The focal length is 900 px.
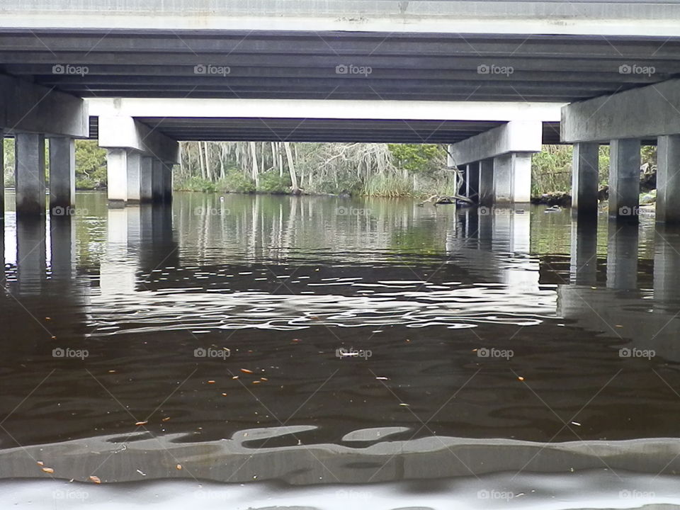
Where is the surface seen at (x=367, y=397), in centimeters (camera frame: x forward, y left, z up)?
(648, -20, -102)

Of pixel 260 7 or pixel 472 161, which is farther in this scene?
pixel 472 161

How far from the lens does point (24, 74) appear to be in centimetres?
2639

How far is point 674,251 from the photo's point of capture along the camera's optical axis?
1855cm

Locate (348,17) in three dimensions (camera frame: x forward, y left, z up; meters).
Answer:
(19.16, -0.19, 5.03)

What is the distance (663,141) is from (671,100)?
10.2ft

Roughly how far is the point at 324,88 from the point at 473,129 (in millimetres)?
18324

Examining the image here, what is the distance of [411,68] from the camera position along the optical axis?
2359 cm

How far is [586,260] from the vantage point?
54.6ft

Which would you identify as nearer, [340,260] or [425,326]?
[425,326]

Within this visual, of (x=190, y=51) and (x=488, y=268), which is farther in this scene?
(x=190, y=51)

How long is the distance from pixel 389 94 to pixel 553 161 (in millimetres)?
31743

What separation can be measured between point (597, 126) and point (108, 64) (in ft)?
57.4

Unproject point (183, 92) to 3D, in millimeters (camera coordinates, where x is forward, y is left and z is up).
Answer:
(32031, 5531, 5757)

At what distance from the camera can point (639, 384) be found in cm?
682

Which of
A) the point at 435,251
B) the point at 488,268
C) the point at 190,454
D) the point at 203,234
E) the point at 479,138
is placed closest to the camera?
the point at 190,454

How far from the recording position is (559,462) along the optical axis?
5.15 m

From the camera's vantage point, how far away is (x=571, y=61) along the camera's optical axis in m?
22.9

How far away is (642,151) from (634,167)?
2407cm

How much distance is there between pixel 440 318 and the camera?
972 cm

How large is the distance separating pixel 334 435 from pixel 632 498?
1.81m

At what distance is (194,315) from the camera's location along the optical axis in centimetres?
978

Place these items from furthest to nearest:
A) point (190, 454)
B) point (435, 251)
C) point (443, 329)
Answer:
point (435, 251), point (443, 329), point (190, 454)
